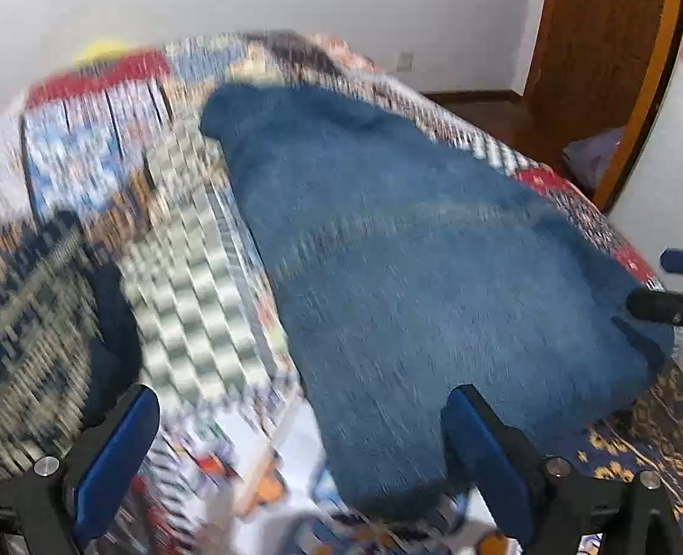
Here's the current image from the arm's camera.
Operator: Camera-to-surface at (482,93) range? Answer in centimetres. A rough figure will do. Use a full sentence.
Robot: Relative to the camera, the surface at (482,93) sits at a depth of 184 cm.
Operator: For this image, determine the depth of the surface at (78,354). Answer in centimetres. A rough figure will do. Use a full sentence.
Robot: The camera depth at the surface at (78,354) is 20 cm.
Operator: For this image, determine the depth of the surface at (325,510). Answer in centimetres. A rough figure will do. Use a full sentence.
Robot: By my estimate, the surface at (325,510) is 16 cm from the camera.
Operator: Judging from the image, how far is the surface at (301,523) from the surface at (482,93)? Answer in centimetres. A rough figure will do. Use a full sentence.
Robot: The Euclidean distance from the surface at (301,523) to the surface at (482,93) measures 222 cm.
